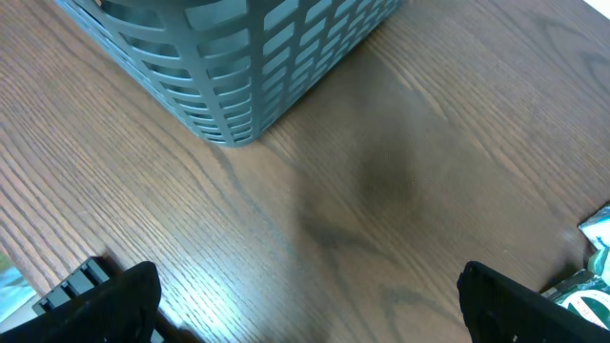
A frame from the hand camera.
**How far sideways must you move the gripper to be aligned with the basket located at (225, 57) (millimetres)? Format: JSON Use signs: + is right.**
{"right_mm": -44}

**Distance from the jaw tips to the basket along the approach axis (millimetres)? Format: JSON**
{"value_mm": 108}

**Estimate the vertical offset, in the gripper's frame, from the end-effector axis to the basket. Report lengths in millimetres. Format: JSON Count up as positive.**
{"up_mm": 54}

